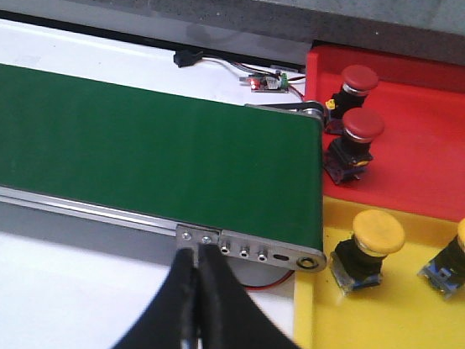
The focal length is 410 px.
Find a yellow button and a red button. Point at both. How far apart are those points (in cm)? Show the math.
Yellow button: at (378, 230), depth ~ 30.7 cm
Red button: at (359, 76), depth ~ 42.8 cm
Offset in the image plane ~ 14.3 cm
Depth offset = 42.8 - 30.7 = 12.1 cm
Distance = sqrt(offset in the image plane**2 + depth offset**2) = sqrt(14.3**2 + 12.1**2) = 18.7 cm
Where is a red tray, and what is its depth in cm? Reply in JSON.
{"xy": [415, 175], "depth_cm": 44.2}
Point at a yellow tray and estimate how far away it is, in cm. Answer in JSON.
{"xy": [396, 327], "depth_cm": 33.6}
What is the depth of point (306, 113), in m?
0.405
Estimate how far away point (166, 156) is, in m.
0.358
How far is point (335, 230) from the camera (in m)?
0.396
